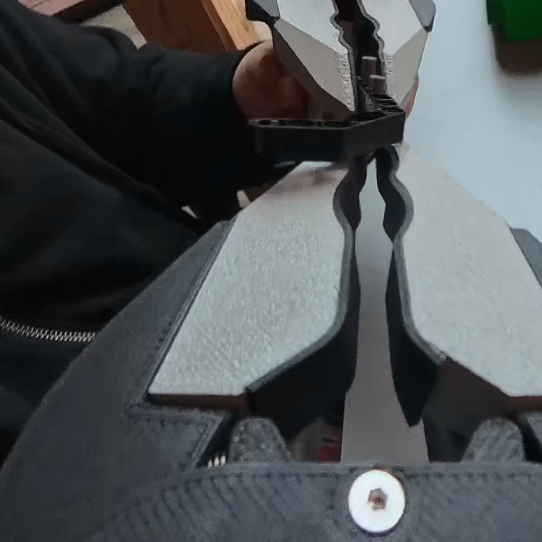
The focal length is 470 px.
Give me the range from the camera to the point at (139, 394). 7.4cm
Distance between the point at (373, 537) and the point at (147, 94) please 41.1cm
How far into the scene is the point at (465, 181), counting from the camera? 32.7cm
Depth reading at the point at (373, 537)? 5.2cm
